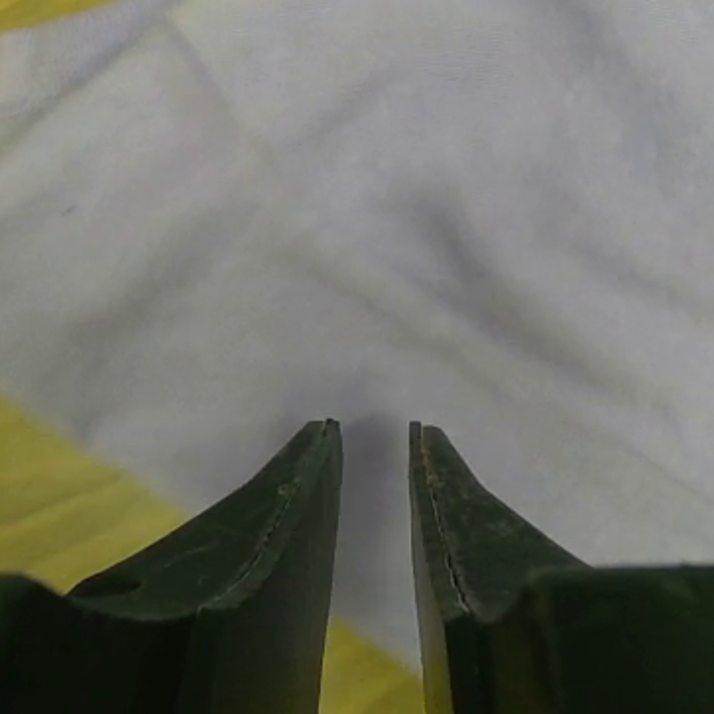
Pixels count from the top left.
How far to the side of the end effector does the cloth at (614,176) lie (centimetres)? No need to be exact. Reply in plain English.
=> The horizontal offset in the image from the tool tip to the cloth at (614,176) is 5 centimetres to the right.
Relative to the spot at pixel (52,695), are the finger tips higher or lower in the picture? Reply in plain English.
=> The finger tips are higher in the picture.
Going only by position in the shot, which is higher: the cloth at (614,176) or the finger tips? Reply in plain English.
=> The cloth at (614,176) is higher in the shot.
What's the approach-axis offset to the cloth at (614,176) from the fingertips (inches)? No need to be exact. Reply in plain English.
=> Counting only the direction the gripper points, the cloth at (614,176) is ahead of the jaw tips by 2 inches.
